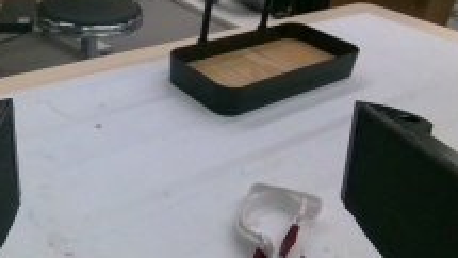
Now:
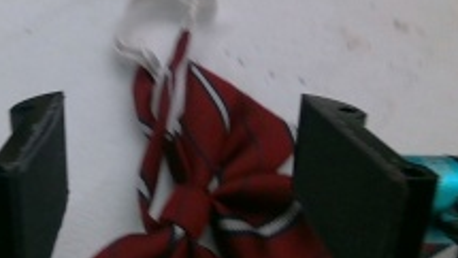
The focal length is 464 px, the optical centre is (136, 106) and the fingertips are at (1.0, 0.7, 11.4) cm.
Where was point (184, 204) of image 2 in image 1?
out of view
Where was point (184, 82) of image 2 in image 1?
out of view
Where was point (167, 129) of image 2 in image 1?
out of view
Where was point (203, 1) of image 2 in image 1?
[310, 201]
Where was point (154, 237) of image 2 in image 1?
out of view
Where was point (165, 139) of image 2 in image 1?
out of view
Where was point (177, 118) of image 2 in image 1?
out of view
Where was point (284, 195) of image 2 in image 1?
out of view
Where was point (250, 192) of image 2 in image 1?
out of view
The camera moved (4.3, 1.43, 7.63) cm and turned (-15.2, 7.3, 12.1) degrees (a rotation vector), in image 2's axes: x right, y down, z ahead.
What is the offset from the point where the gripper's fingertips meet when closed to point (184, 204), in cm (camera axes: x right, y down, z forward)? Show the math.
In image 1: out of view, so can't triangulate
Depth ≈ 16.6 cm
Right of the camera = (x - centre x) * depth / focal length = (184 - 136) * 16.6 / 464 = 1.7 cm
Down from the camera = (y - centre y) * depth / focal length = (204 - 106) * 16.6 / 464 = 3.5 cm
Offset = (right, down, depth) - fingertips = (1.7, 3.5, 16.6) - (1.0, 0.7, 11.4) = (0.7, 2.8, 5.2) cm
Would closing now pinch that exact spot? no
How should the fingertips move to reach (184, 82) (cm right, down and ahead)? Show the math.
In image 1: out of view, so can't triangulate
Depth ≈ 20.8 cm
Right of the camera = (x - centre x) * depth / focal length = (184 - 136) * 20.8 / 464 = 2.2 cm
Down from the camera = (y - centre y) * depth / focal length = (82 - 106) * 20.8 / 464 = -1.1 cm
Offset = (right, down, depth) - fingertips = (2.2, -1.1, 20.8) - (1.0, 0.7, 11.4) = (1.2, -1.8, 9.4) cm
Would closing now pinch that exact spot? no
